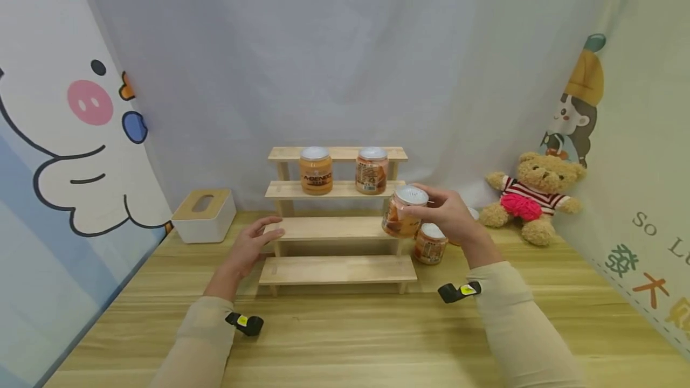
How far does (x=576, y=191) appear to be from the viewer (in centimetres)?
68.0

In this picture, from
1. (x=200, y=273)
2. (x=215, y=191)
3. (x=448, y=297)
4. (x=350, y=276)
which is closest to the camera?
(x=448, y=297)

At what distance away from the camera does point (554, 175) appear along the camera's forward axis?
67.1 cm

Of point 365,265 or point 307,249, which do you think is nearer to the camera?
point 365,265

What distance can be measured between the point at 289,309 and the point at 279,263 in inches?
3.81

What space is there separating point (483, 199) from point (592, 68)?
41.0cm

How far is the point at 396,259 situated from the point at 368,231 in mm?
95

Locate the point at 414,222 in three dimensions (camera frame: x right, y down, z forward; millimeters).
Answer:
(111, 52, 469)

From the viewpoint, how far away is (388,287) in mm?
562

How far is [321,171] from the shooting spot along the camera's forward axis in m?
0.529

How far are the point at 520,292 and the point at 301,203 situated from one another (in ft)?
1.971

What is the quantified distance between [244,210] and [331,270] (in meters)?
0.371

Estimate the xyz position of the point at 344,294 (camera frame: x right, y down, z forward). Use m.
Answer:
(-0.010, 0.221, 0.552)

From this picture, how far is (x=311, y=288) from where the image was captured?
55.8cm

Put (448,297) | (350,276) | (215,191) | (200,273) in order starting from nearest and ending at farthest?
(448,297) → (350,276) → (200,273) → (215,191)

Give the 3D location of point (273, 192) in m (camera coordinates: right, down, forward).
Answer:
(-0.157, -0.005, 0.566)

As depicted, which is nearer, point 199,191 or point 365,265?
point 365,265

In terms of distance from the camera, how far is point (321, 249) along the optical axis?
0.632 m

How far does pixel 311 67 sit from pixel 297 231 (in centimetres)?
41.9

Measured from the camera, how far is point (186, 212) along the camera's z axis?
2.093 feet

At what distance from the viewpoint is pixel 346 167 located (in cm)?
76.5

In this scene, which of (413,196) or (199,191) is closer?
(413,196)

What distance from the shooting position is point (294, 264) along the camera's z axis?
549mm
